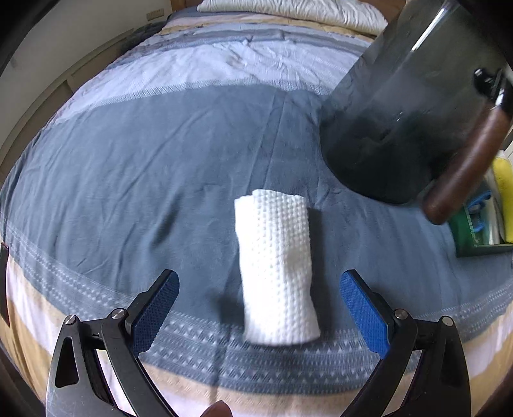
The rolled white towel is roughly 0.045 metres across.
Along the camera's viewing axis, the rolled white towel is 0.109 metres out.
